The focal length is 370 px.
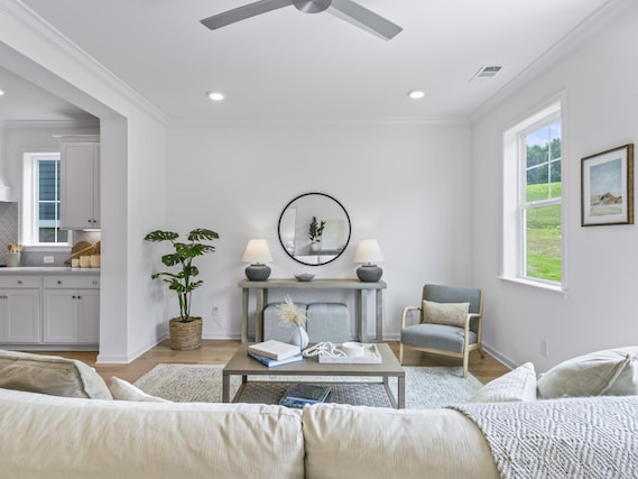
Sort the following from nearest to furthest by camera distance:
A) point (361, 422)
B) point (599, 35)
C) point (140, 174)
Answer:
point (361, 422)
point (599, 35)
point (140, 174)

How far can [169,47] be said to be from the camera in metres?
2.75

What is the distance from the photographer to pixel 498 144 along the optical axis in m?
3.83

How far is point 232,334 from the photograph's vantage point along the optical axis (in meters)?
4.52

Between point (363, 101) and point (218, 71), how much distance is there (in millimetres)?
1525

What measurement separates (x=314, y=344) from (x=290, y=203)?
6.76ft

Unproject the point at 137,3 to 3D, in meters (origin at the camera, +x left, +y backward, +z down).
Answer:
(1.10, -2.22, -1.42)

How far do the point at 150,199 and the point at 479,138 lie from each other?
378 cm

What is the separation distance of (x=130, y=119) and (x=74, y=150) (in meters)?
0.94

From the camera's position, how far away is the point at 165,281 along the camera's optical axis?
13.6 ft

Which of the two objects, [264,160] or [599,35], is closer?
[599,35]

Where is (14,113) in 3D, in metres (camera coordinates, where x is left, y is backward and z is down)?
(3.50, -4.21, -1.44)

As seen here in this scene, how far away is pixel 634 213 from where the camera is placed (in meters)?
2.16

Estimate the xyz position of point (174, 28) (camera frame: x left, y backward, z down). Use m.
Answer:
(0.98, -2.49, -1.42)

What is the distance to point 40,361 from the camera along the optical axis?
1099 millimetres

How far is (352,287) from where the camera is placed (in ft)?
13.4

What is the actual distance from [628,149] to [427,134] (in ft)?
8.16

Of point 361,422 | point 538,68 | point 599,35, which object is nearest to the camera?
point 361,422

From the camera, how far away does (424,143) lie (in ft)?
14.8

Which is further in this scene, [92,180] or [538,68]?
[92,180]

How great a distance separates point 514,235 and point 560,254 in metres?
0.67

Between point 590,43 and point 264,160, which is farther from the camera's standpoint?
point 264,160

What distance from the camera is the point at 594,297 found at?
249 centimetres
